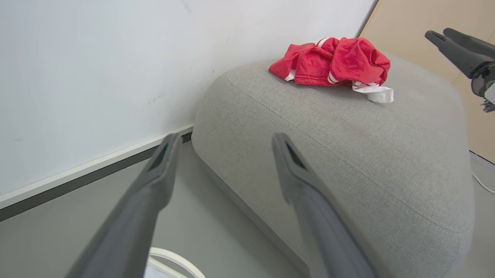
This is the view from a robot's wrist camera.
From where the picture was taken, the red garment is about 45.1 cm away.
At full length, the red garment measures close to 22.6 cm.
